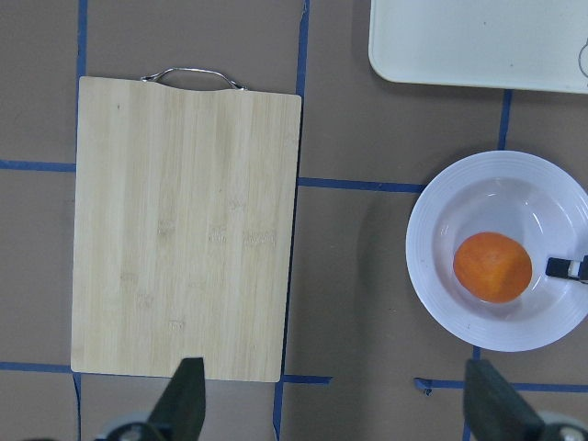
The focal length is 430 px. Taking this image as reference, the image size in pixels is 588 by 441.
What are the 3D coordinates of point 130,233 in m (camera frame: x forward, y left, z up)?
(0.486, 0.189, -0.013)

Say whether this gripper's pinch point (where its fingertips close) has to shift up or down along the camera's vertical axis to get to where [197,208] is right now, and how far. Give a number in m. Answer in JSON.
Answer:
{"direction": "up", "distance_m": 0.074}

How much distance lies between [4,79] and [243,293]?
35.7cm

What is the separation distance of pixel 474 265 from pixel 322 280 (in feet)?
0.573

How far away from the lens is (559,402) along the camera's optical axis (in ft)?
1.776

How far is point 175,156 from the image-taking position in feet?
1.572

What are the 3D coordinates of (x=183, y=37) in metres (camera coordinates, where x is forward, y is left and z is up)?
(0.471, 0.125, 0.205)

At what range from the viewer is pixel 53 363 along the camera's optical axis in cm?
50.5

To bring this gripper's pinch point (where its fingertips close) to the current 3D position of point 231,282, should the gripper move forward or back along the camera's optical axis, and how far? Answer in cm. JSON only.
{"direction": "forward", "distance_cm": 33.6}

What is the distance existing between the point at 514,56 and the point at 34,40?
0.538 m

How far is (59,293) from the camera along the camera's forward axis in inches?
19.54

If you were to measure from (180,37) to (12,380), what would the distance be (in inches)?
17.64

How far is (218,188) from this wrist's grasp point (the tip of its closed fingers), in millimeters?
353

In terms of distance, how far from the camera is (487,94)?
495 millimetres

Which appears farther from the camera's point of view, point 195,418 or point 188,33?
point 188,33

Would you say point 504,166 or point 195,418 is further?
point 504,166

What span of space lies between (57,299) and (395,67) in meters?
0.472

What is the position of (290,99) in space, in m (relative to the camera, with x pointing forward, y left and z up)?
(0.477, 0.006, 0.137)

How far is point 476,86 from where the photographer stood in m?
0.492

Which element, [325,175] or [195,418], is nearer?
[195,418]

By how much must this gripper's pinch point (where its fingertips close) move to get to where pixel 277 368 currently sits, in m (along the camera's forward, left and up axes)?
(0.349, 0.034, -0.118)

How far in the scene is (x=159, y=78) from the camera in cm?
47.4

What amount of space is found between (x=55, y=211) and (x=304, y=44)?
1.116 feet

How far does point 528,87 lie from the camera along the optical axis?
491mm

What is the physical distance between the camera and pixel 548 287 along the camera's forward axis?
0.515m
